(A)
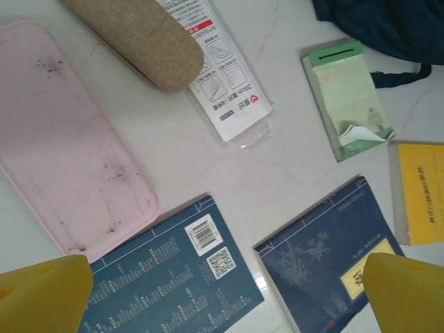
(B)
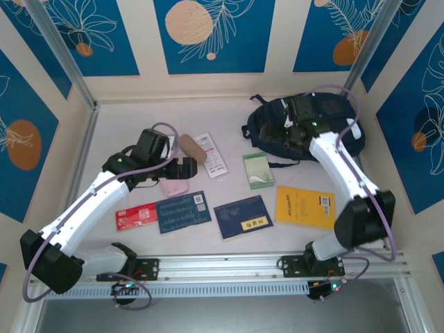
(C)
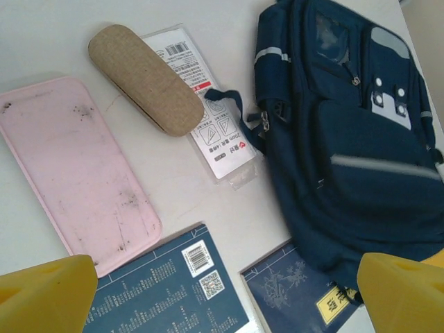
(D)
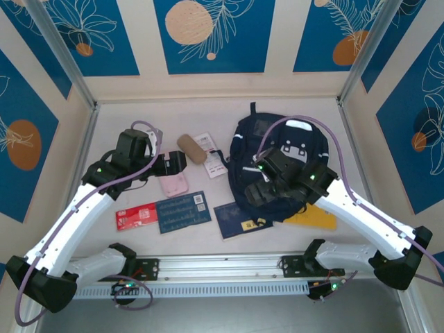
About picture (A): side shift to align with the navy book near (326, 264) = Right 12.1 cm
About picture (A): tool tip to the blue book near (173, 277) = 18.9 cm
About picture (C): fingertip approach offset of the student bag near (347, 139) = 27.6 cm
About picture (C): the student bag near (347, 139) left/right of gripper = Right
